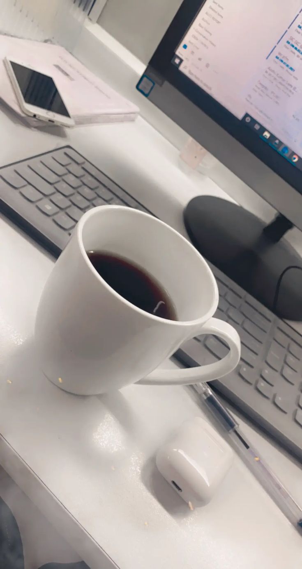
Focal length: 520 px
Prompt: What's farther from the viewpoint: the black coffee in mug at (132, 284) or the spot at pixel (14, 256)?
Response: The spot at pixel (14, 256)

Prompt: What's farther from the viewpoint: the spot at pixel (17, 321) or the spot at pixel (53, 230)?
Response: The spot at pixel (53, 230)

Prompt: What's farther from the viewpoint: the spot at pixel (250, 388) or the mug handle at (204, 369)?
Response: The spot at pixel (250, 388)

